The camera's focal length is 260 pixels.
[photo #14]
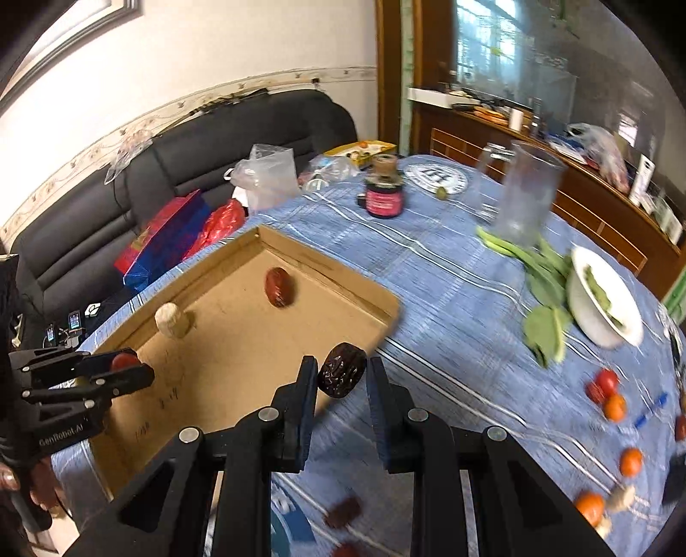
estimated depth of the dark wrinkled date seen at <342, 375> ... 11.3 cm
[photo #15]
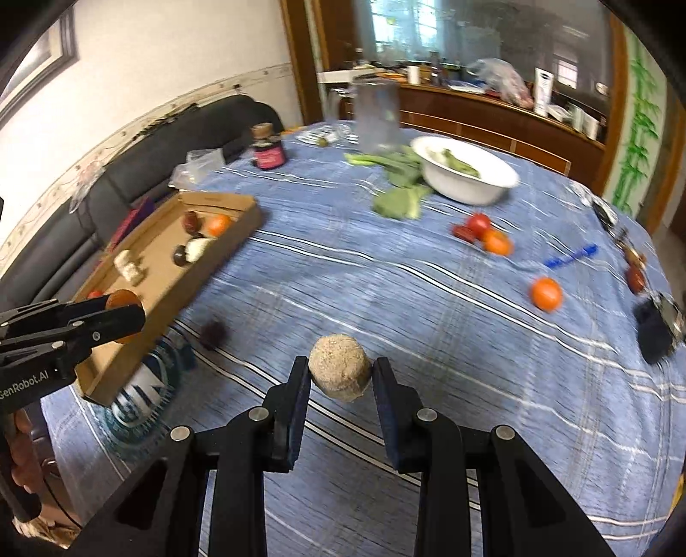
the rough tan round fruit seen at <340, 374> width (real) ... 2.6 cm
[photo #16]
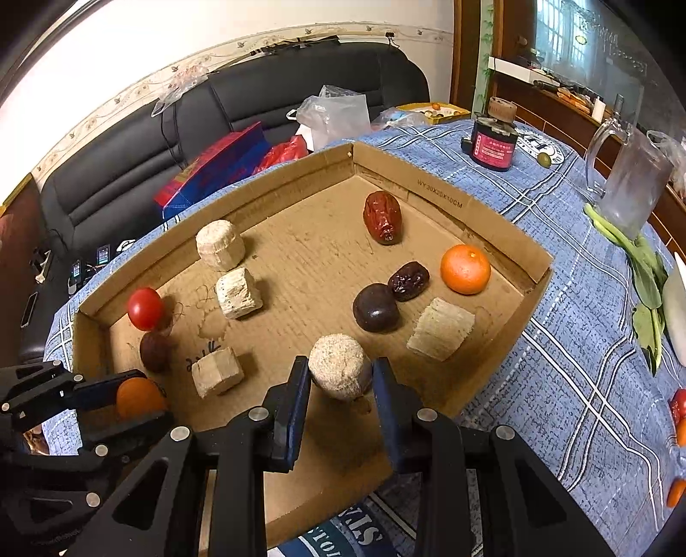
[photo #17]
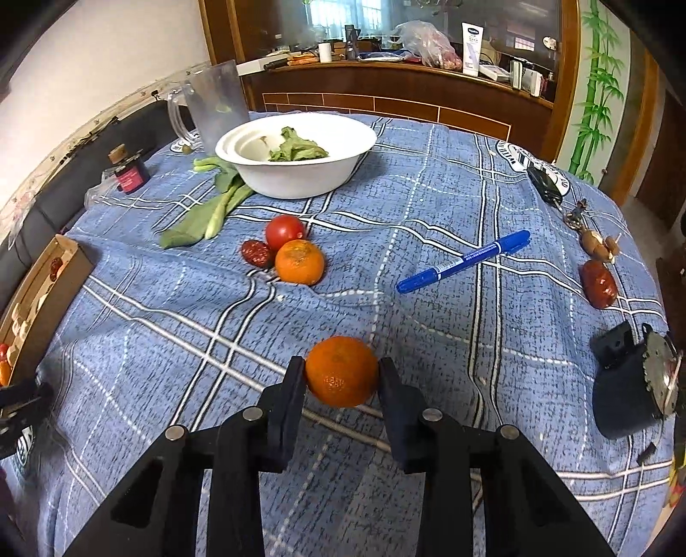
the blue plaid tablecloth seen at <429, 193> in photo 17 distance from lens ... 22.3 cm
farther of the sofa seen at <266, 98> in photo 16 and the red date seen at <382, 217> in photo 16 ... the sofa
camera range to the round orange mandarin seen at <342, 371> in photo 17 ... 10.3 cm
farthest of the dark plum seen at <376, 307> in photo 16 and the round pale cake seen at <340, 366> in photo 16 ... the dark plum
